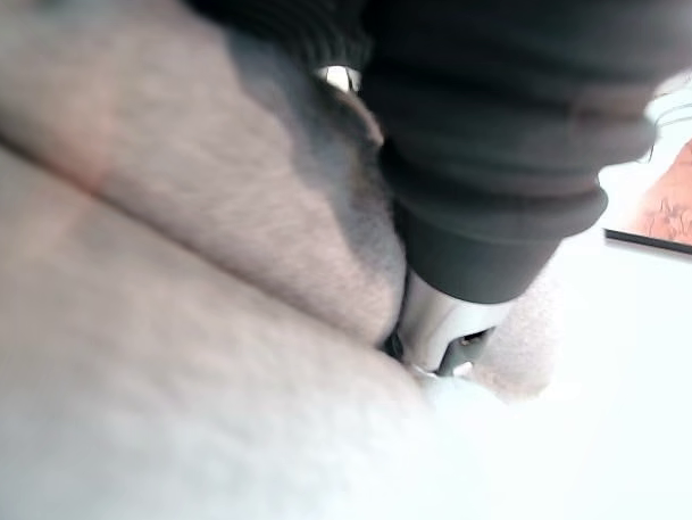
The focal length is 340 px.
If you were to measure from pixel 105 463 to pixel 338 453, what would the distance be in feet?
0.182

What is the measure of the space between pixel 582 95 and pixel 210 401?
0.098 metres

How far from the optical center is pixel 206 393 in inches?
3.36

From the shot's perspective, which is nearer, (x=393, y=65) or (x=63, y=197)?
(x=393, y=65)

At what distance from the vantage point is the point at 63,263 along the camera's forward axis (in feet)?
0.276

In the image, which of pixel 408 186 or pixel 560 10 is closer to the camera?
pixel 560 10

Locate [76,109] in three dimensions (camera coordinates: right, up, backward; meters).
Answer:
(-0.069, 0.038, -0.091)

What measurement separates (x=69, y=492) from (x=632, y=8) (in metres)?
0.121

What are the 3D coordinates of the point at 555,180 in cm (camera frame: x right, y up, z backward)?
(3.8, 1.4, -6.2)

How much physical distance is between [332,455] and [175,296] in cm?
6.2

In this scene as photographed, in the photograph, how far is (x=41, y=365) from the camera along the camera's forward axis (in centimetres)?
7.1

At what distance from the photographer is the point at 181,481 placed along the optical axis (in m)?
0.074

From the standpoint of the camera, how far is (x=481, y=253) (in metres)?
0.074

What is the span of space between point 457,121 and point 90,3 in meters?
0.096

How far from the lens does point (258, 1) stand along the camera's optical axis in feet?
0.315

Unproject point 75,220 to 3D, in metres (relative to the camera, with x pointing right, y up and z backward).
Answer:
(-0.070, 0.010, -0.091)

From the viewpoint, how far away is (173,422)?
7.8 centimetres

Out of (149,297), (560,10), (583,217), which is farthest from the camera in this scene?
(149,297)

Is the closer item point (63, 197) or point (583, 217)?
point (583, 217)

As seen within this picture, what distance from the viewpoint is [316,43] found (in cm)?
7.3

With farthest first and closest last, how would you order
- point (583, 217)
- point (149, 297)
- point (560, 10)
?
1. point (149, 297)
2. point (583, 217)
3. point (560, 10)

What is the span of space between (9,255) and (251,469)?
0.243 feet

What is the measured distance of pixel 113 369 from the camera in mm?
77
